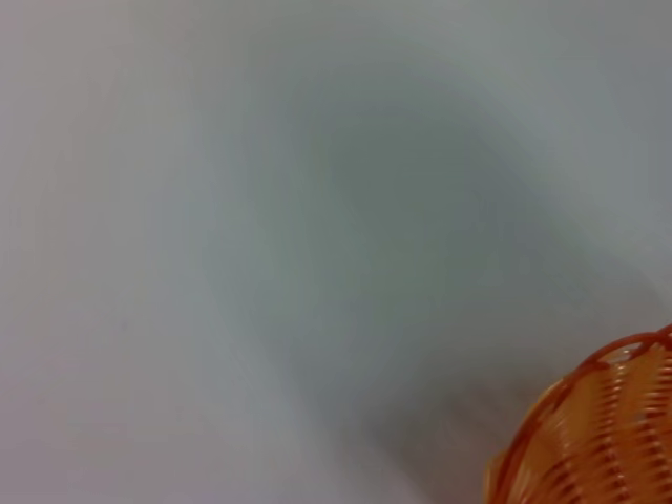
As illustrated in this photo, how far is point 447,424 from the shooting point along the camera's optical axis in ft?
0.779

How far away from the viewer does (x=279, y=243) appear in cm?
25.4

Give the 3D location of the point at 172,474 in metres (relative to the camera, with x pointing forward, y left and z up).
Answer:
(0.216, 0.052, -0.073)

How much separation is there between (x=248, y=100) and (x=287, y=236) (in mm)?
66

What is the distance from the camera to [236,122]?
0.894 ft

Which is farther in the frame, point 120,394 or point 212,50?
point 212,50

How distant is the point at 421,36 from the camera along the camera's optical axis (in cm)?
30.8

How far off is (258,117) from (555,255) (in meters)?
0.140

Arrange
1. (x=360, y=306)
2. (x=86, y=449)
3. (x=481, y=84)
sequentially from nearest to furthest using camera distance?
1. (x=86, y=449)
2. (x=360, y=306)
3. (x=481, y=84)

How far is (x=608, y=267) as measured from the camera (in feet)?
0.901

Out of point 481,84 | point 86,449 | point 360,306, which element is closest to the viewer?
point 86,449

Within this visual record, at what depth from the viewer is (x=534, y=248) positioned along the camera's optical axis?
27.2 centimetres

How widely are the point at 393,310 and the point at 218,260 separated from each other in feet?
0.232

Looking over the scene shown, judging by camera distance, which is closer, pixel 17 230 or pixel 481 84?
pixel 17 230

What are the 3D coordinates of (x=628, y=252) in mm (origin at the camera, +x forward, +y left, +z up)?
(279, -129, 1)

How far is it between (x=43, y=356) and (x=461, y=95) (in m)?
0.208

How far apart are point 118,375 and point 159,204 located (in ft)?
0.224

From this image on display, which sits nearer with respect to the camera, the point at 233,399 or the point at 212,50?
the point at 233,399

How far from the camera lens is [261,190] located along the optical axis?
26.2cm

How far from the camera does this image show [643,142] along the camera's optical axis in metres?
0.304

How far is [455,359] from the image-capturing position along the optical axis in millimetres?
248

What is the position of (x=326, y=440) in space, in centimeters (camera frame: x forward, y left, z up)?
(22.8, 0.1, -6.6)
